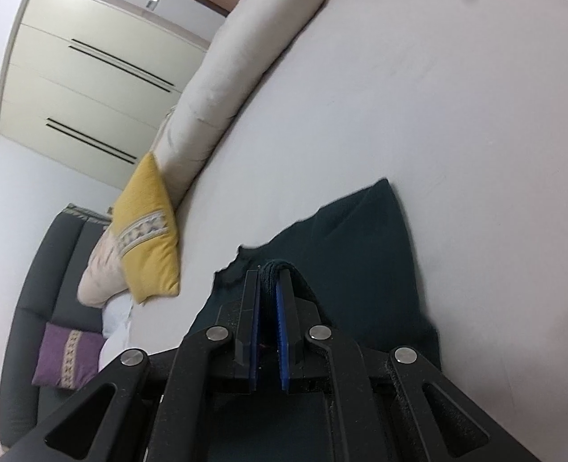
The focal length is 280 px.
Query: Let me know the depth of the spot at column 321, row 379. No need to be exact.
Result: Its depth is about 7 centimetres.
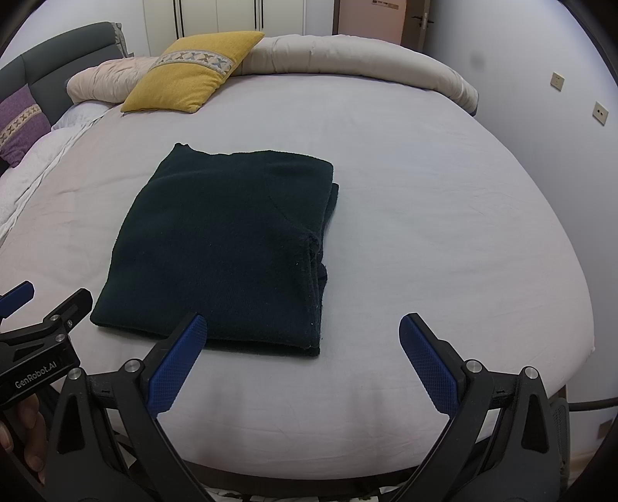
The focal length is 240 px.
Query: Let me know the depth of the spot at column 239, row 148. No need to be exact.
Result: Its depth is about 33 centimetres.
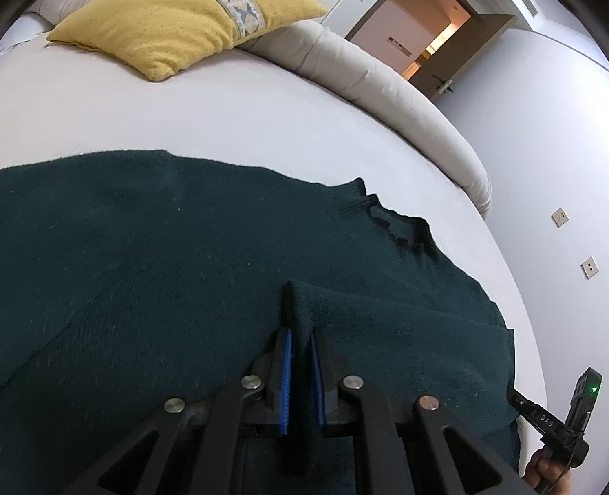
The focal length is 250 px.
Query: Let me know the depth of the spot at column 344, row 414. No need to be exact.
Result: Its depth is about 6 centimetres.
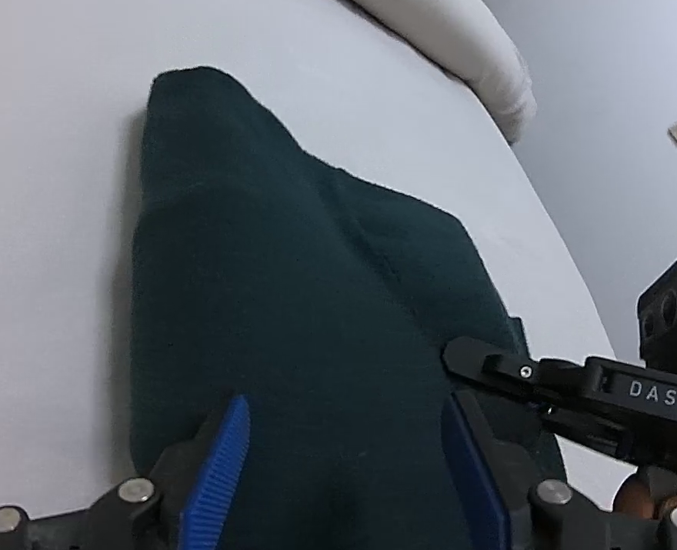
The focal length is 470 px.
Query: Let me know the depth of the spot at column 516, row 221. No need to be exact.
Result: Its depth is about 50 centimetres.
